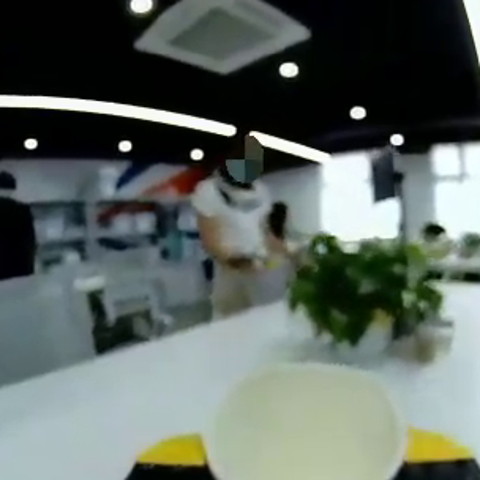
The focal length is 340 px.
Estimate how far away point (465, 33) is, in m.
2.15
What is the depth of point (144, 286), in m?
2.66
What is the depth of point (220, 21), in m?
1.62
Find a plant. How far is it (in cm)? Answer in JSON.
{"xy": [348, 289], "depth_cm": 70.8}
